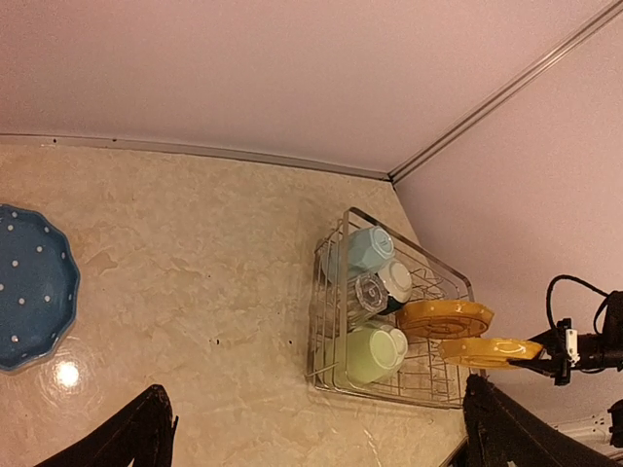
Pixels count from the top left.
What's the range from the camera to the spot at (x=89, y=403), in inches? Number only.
11.6
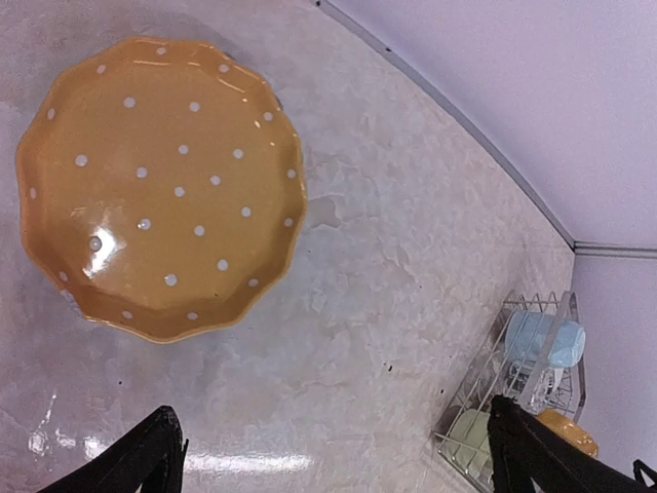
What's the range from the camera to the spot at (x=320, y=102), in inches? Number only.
12.3
